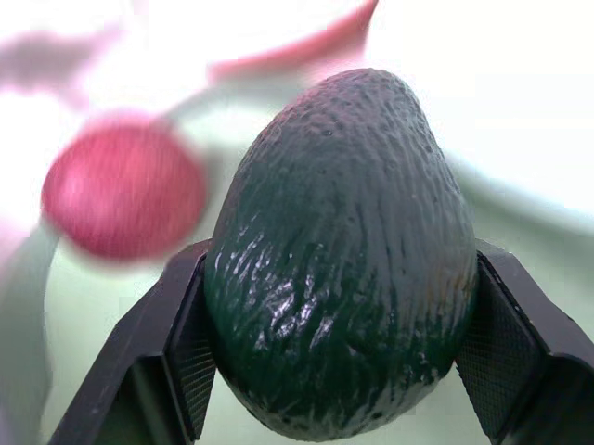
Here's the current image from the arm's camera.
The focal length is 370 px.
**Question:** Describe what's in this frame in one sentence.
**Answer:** A dark green avocado is held between two black gripper fingers, with a blurry round pinkish-red object and a pale green and white background behind it.

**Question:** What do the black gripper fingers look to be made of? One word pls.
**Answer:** Plastic

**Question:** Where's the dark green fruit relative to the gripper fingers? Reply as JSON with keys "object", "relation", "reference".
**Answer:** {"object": "dark green fruit", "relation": "between", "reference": "black gripper fingers"}

**Question:** Does point (218,142) lie farther from the camera than point (332,232)? Return a boolean.
**Answer:** True

